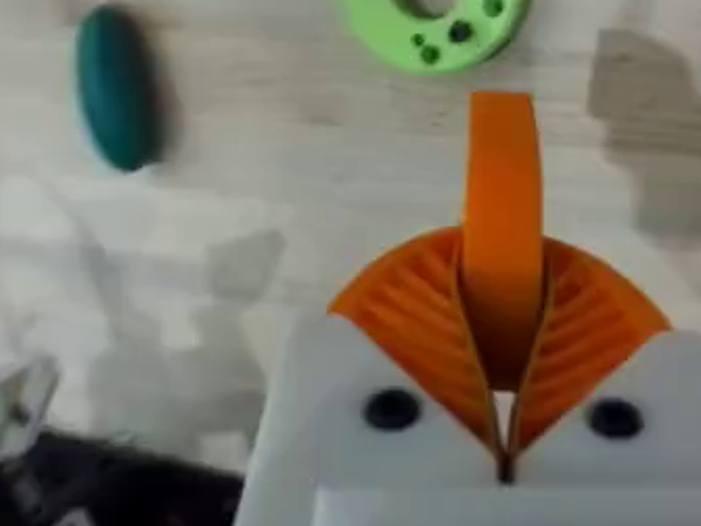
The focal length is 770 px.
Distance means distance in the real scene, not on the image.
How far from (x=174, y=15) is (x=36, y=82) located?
11.1cm

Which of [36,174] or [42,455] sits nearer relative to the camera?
[36,174]

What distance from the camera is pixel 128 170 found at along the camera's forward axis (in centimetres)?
45.7

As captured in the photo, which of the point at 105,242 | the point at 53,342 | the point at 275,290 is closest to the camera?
the point at 275,290

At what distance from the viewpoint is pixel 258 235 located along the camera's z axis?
1.494ft

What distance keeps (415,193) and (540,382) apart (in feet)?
0.883

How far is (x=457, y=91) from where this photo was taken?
0.369 metres

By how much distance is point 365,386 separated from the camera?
12.9 centimetres

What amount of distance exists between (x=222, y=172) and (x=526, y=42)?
0.630ft

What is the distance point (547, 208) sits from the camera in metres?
0.369

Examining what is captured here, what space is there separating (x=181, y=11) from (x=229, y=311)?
17.6 centimetres

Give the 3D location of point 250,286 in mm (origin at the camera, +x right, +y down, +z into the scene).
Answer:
(-57, 13, 472)

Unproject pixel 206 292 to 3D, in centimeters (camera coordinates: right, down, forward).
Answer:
(-8.5, 1.7, 48.9)

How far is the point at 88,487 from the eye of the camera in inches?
21.63

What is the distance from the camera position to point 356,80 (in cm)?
39.2

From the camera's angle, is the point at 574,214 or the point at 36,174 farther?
the point at 36,174

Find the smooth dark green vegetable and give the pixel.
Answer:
(116, 86)

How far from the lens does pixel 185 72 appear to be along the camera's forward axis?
17.19 inches
